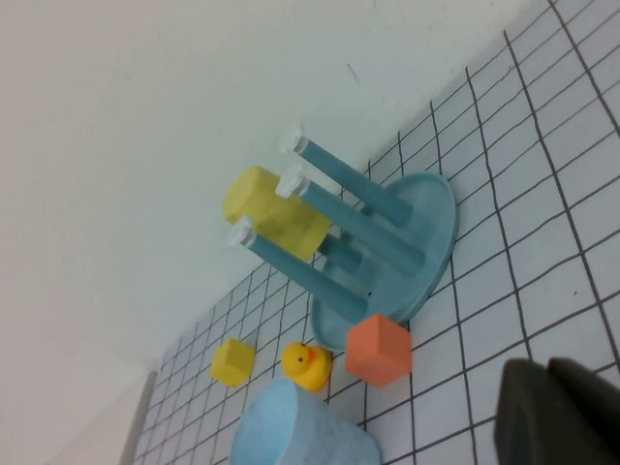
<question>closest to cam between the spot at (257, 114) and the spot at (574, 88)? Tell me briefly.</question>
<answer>That's the spot at (574, 88).</answer>
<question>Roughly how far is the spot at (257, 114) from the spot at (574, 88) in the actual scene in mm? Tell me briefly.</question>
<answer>291mm</answer>
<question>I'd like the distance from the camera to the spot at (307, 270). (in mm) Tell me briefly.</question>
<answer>It's 448mm away.</answer>
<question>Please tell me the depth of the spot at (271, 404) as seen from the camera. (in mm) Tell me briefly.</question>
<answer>Around 389mm.</answer>
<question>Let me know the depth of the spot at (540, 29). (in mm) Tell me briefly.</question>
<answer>460mm from the camera.</answer>
